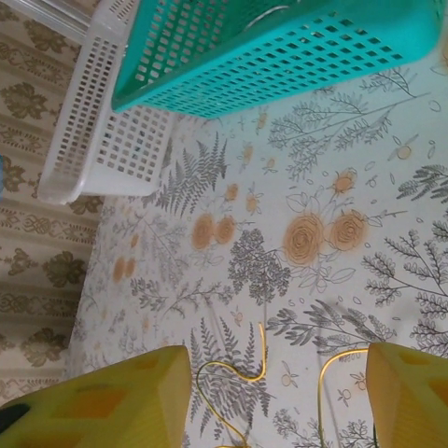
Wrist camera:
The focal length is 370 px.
Given the gripper's current pointing direction, how far ahead of the fingertips is the white basket seen at x=105, y=151?
(a) 35 cm (b) 58 cm (c) 21 cm

(a) 35 cm

Given the gripper's current pointing direction, how far ahead of the fingertips is the holey teal basket seen at x=203, y=58?
(a) 4 cm (b) 20 cm (c) 9 cm (d) 2 cm

(b) 20 cm

Given the gripper's current pointing direction, how far ahead of the fingertips is the floral table cloth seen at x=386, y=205?
(a) 8 cm (b) 59 cm (c) 15 cm (d) 30 cm

(c) 15 cm

